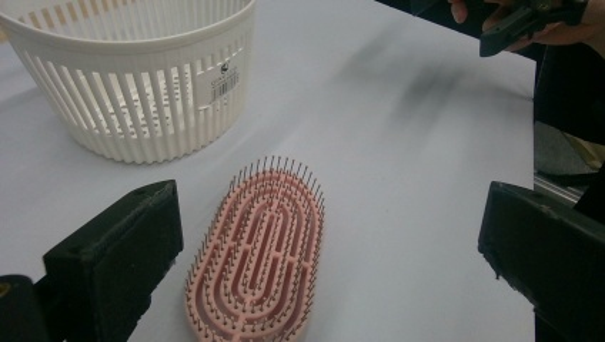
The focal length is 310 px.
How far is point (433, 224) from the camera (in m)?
0.242
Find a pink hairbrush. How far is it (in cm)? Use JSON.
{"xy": [253, 274], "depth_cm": 18.1}
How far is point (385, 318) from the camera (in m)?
0.188
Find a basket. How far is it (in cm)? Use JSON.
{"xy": [137, 63], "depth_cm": 16.4}
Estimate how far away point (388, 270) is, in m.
0.210
